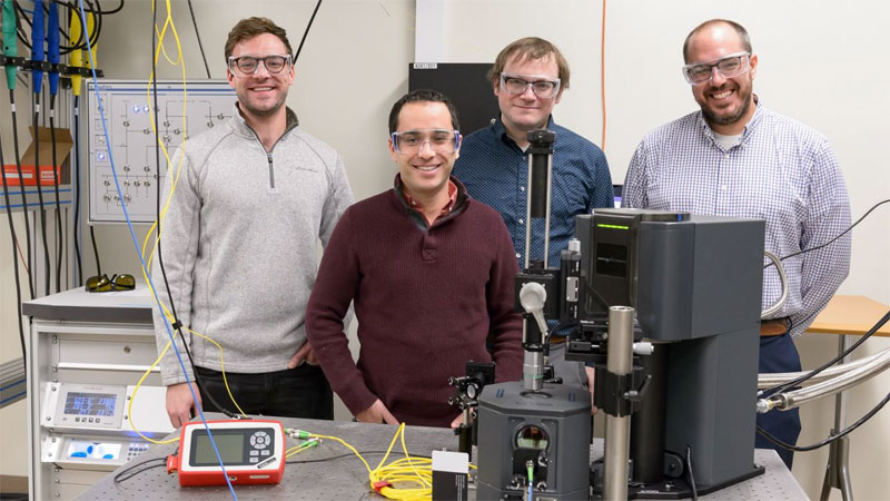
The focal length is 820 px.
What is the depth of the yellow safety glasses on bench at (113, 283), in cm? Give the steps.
Edge pixels: (85, 284), (135, 281)
Physical size ≈ 18.0 cm
Apparent size = √((135 - 85)² + (284 - 281)²) = 50 px
Distance = focal length · physical size / apparent size = 820 · 18.0 / 50 = 295.2 cm
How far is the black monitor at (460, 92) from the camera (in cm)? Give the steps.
Edge pixels: (408, 90), (493, 90)
Physical size ≈ 33.7 cm
Apparent size = 493 - 408 = 85 px
Distance = focal length · physical size / apparent size = 820 · 33.7 / 85 = 325.1 cm
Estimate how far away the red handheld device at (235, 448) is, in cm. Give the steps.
Edge pixels: (168, 456), (286, 452)
Physical size ≈ 21.5 cm
Apparent size = √((286 - 168)² + (456 - 452)²) = 118 px
Distance = focal length · physical size / apparent size = 820 · 21.5 / 118 = 149.4 cm
